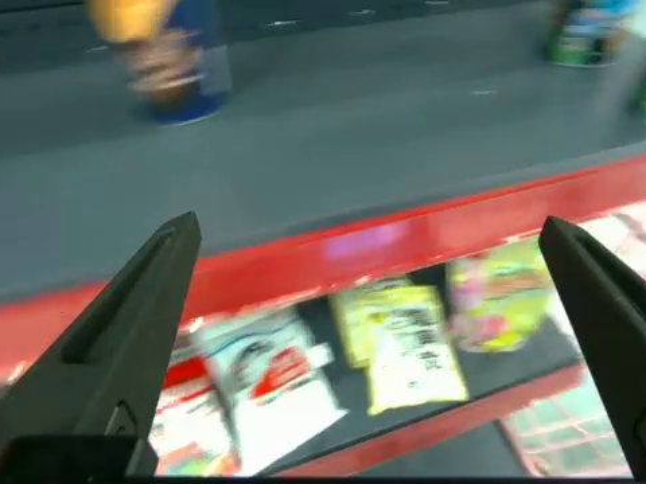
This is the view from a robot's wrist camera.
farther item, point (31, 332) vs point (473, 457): point (473, 457)
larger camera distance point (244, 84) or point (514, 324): point (514, 324)
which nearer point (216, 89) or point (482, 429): point (216, 89)
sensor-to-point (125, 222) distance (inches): 10.7
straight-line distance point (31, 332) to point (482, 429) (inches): 36.9
